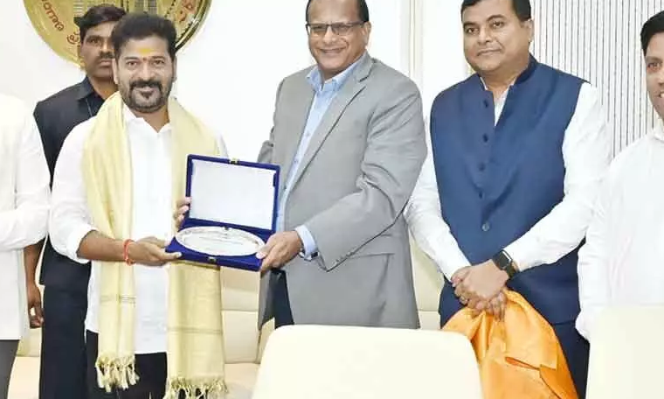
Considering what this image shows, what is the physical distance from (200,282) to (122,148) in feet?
1.58

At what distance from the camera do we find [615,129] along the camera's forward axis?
5102mm

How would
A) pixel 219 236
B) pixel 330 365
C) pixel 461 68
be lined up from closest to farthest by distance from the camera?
pixel 330 365 → pixel 219 236 → pixel 461 68

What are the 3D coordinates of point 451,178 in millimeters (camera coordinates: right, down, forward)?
(378, -65, 3406)

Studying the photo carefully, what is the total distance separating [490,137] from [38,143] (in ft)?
4.71

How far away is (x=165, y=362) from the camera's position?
3.39m

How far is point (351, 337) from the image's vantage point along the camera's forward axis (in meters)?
2.17

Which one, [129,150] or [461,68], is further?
[461,68]

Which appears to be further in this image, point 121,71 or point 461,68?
point 461,68

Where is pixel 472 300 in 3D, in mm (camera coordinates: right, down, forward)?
(420, 302, 3224)

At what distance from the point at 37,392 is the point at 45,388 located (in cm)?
62

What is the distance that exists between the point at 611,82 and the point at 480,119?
6.21 ft

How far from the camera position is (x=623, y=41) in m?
5.02

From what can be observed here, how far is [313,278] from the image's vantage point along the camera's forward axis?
134 inches

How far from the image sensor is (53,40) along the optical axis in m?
5.04

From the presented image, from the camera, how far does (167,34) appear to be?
131 inches

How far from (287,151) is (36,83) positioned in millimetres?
2057

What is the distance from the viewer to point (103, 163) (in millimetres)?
3295

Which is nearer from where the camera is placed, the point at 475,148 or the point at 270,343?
the point at 270,343

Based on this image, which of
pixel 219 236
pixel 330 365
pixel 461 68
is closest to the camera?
pixel 330 365

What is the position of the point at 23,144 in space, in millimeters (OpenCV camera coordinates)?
(-968, -172, 3415)

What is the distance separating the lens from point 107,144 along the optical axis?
10.9ft

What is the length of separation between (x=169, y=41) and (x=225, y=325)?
1706 mm
